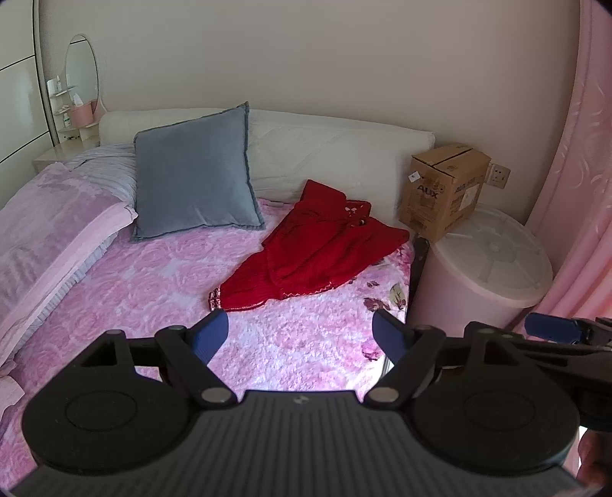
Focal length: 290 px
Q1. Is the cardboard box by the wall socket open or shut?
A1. Shut

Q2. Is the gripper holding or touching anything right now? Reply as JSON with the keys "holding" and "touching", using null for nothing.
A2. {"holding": null, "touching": null}

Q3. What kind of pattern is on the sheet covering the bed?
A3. Pink and white floral

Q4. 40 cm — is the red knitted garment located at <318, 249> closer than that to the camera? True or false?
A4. False.

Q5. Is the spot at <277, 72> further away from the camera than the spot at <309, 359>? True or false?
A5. True.

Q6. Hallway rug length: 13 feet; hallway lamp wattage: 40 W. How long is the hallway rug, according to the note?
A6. The hallway rug is 13 feet long.

